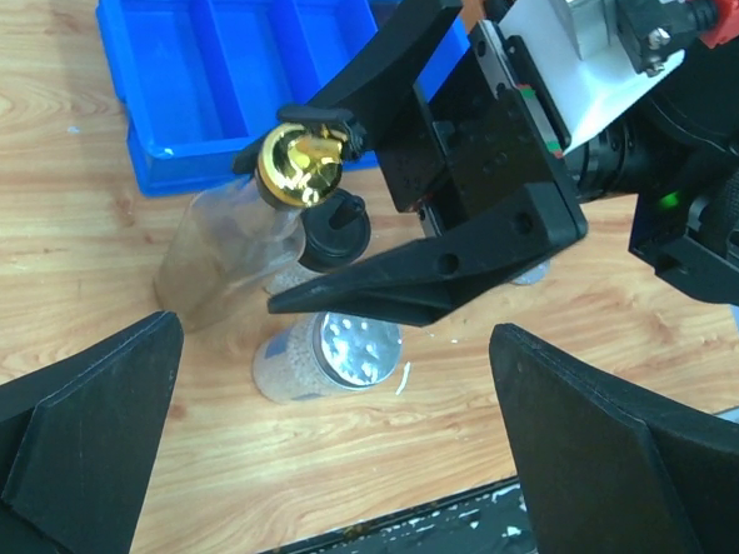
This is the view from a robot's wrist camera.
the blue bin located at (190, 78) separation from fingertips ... 422 mm
